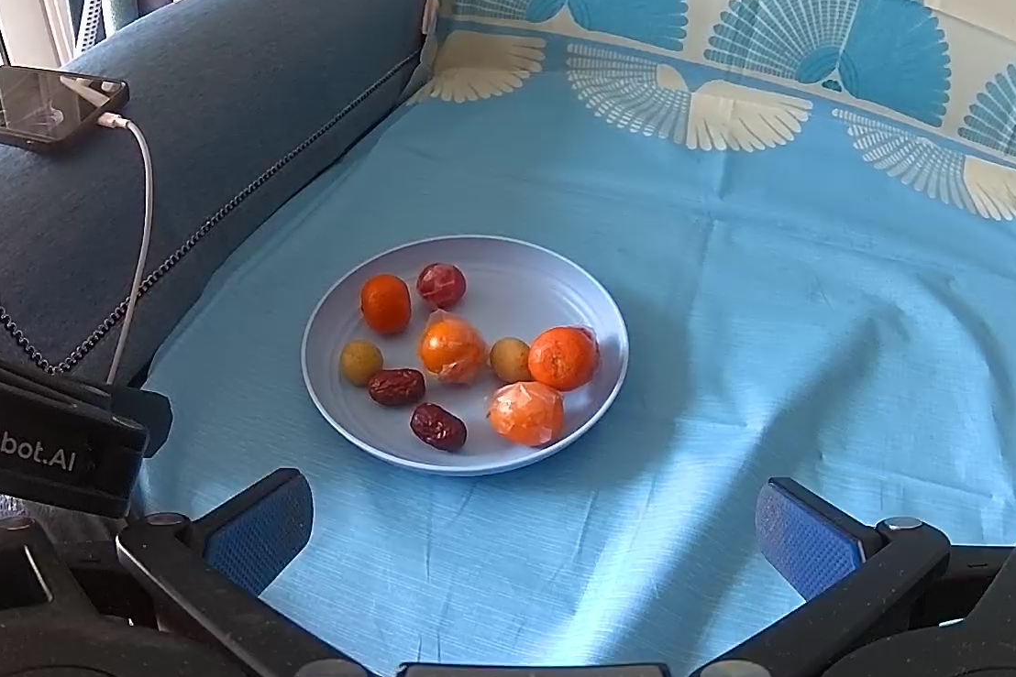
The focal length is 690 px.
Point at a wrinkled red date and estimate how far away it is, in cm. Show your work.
Location: (441, 430)
Endpoints: (413, 413), (464, 443)
Size in the image = √((464 - 413)² + (443 - 413)²) = 59 px
True size ≈ 3.1 cm
Distance from the camera = focal length × true size / size in the image = 690 × 3.1 / 59 = 36.3 cm
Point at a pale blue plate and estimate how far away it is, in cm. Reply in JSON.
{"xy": [523, 289], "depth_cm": 45.9}
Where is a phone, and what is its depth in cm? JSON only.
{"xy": [24, 107], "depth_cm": 34.8}
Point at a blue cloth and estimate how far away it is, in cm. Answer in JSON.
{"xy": [833, 326], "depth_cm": 44.5}
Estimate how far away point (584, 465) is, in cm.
36.6
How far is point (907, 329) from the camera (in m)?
0.442
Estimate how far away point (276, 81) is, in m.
0.502
